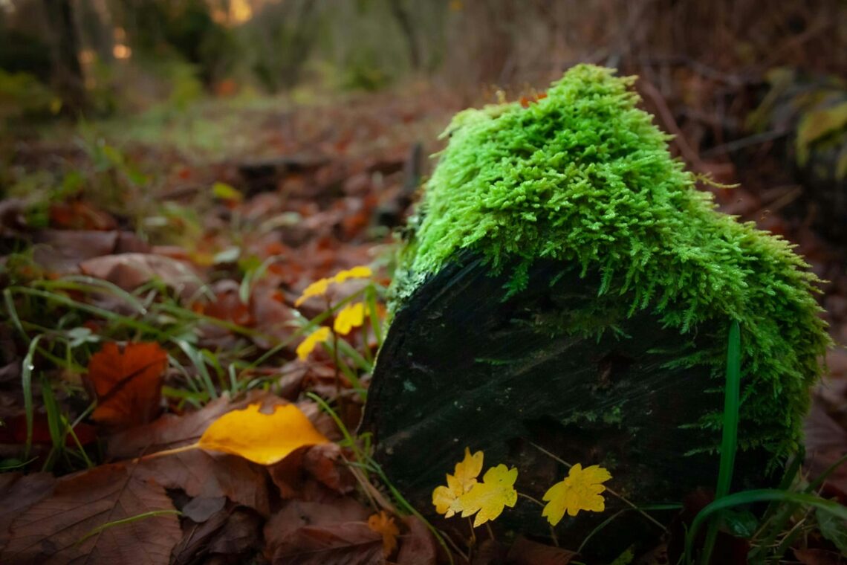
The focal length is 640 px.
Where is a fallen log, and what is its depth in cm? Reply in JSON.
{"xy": [585, 320], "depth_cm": 29.2}
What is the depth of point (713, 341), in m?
0.29
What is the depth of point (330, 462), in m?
0.36
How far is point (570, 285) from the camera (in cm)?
28.9
